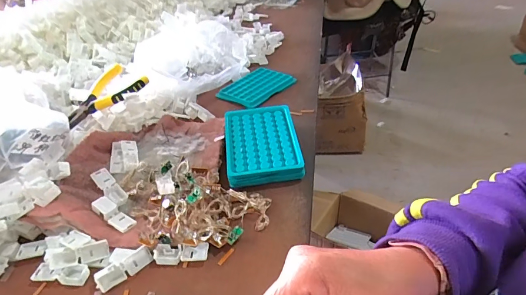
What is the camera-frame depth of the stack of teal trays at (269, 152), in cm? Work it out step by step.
Opposite edges: (265, 106), (265, 184)
Physical span across the line of sight: about 10.7 cm
Span in the image = 184 - 106 = 78 px
Focal length: about 340 px
Distance = focal length * physical span / span in the image = 340 * 10.7 / 78 = 46.6 cm
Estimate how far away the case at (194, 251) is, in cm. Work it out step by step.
Opposite edges: (181, 252), (208, 251)
Physical span across the line of sight: about 2.8 cm
Span in the image = sqrt((208 - 181)^2 + (252 - 251)^2) = 27 px
Distance = focal length * physical span / span in the image = 340 * 2.8 / 27 = 35.3 cm
